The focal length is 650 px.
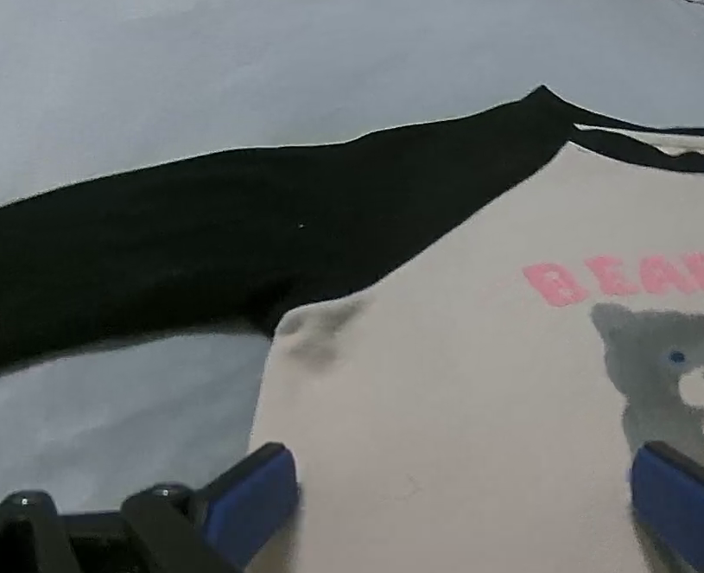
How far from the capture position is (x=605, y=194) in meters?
0.276

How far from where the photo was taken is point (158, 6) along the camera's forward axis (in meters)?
0.660

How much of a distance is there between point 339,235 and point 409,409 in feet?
0.304

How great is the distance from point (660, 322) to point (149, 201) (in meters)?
0.223

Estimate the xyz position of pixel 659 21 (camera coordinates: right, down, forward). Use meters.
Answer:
(0.312, -0.286, 0.585)

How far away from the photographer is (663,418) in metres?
0.171

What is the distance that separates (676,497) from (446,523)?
0.061 m

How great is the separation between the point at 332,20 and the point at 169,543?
54.4cm

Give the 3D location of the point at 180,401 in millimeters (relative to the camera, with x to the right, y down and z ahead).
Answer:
(-55, 35, 197)

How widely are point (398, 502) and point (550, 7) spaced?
59.9cm

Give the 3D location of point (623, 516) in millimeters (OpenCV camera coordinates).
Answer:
(68, 59, 147)

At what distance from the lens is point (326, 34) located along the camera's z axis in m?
0.517

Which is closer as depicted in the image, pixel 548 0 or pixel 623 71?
pixel 623 71

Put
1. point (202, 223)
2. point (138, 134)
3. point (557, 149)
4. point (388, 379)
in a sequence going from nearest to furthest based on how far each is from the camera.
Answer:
1. point (388, 379)
2. point (202, 223)
3. point (557, 149)
4. point (138, 134)

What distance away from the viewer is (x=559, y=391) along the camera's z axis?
0.607ft

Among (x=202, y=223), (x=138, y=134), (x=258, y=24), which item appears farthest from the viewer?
(x=258, y=24)

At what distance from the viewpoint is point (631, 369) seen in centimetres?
18.9

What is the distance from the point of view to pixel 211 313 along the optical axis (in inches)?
8.88

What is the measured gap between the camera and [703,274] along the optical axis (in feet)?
0.752

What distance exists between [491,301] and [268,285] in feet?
0.256

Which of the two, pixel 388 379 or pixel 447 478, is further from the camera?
pixel 388 379

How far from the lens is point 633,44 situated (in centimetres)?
50.6

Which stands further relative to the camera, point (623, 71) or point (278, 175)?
point (623, 71)
